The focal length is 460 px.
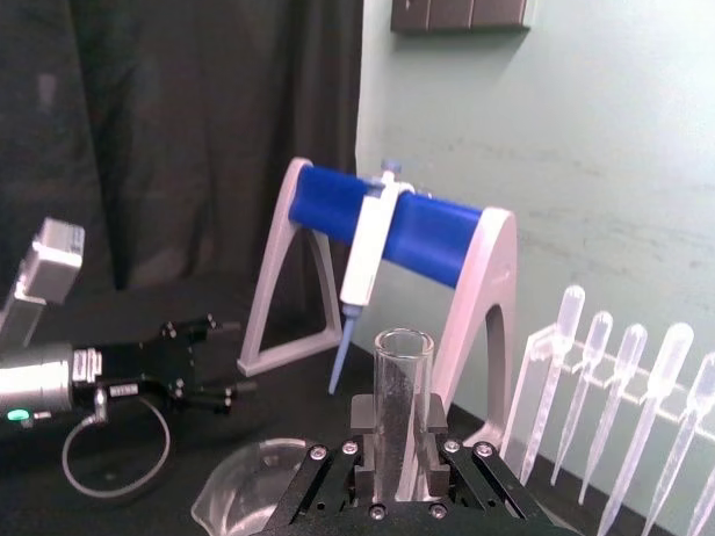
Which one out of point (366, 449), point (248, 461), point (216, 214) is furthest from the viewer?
point (216, 214)

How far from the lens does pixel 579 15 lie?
0.647 metres

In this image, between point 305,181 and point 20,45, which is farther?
point 20,45

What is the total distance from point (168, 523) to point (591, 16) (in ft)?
2.614

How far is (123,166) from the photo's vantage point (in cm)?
74.2

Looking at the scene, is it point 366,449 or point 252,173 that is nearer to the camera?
point 366,449

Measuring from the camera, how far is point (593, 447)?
1.141ft

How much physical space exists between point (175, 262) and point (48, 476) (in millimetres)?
481

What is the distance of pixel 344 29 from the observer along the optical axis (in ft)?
2.769

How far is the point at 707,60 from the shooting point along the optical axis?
55.8 centimetres

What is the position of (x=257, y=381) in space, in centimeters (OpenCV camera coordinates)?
(-13.1, 14.7, 59.5)

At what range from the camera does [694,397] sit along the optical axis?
289 millimetres

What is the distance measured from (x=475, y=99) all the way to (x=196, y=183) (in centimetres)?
51.7

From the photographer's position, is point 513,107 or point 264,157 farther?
point 264,157

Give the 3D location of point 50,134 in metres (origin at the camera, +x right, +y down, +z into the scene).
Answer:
(-0.443, -0.193, 0.656)

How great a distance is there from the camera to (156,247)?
821 millimetres

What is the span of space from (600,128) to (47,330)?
858 mm

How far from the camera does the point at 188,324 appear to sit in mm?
457

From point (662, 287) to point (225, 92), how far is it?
2.510 ft

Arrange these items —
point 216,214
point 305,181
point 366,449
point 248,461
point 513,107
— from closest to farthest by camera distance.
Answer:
point 366,449
point 248,461
point 305,181
point 513,107
point 216,214

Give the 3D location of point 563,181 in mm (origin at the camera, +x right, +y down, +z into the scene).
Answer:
(325, -137, 715)

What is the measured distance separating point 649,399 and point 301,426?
358mm

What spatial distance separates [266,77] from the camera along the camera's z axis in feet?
2.721
